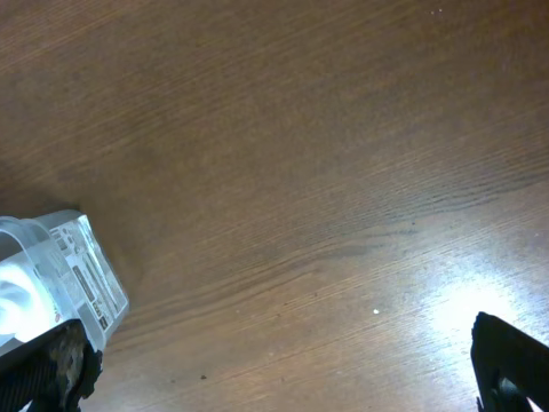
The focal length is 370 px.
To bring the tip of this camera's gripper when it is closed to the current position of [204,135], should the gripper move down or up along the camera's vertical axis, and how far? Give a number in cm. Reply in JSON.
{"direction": "up", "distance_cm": 9.6}

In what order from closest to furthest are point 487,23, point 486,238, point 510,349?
point 510,349 → point 487,23 → point 486,238

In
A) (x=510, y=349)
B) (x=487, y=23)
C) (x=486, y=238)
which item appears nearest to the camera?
(x=510, y=349)

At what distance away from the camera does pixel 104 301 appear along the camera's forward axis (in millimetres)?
308

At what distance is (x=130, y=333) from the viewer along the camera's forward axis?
360 mm

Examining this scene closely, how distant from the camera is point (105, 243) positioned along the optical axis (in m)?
0.342

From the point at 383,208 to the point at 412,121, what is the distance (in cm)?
8.0

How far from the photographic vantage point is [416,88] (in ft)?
1.050

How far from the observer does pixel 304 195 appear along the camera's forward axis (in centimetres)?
33.6

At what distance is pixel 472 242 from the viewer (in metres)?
0.346

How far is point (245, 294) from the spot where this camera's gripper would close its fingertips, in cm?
26.4

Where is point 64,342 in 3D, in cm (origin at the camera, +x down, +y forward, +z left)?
(3.0, 8.0, 4.6)

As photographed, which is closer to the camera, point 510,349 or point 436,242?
point 510,349

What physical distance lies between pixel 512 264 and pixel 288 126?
246mm

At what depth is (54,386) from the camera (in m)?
0.077

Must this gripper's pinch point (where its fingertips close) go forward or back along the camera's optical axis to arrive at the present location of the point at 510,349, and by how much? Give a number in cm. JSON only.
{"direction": "back", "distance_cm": 1.8}

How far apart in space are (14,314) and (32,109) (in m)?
0.180

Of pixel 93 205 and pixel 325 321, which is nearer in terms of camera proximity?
pixel 93 205

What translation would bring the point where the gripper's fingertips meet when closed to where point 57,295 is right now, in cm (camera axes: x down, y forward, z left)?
(2.9, 16.3, 15.1)

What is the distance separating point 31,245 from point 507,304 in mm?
412

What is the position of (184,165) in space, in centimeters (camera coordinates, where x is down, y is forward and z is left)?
(-3.6, 32.9, 8.0)

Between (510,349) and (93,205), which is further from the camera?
(93,205)

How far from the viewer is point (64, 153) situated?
326mm

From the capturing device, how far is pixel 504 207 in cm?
34.0

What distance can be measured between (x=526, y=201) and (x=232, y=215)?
0.877 feet

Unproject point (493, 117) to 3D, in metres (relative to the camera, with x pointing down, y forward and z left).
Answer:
(-0.077, 0.325, -0.191)

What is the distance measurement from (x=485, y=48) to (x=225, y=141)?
0.768 feet
